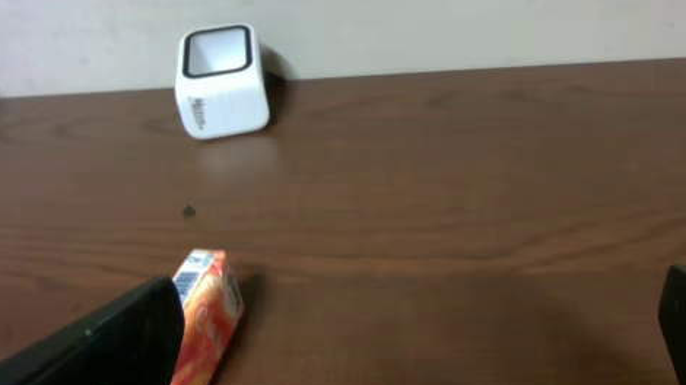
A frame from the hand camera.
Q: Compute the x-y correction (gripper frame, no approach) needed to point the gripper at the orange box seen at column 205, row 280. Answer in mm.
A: 114 millimetres to the left, then 104 millimetres down
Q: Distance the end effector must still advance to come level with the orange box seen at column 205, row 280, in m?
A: 0.129 metres
